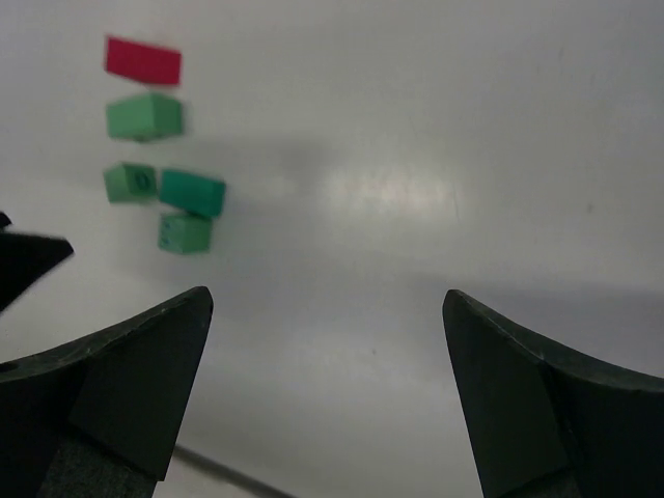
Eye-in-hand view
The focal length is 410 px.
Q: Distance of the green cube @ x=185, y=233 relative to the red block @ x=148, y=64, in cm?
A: 14.9
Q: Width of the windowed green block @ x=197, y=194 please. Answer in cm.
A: 3.0
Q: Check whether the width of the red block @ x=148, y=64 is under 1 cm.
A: No
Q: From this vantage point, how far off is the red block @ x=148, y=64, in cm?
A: 33.9
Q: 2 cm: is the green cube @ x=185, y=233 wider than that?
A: Yes
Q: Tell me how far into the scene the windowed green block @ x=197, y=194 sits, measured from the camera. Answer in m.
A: 0.330
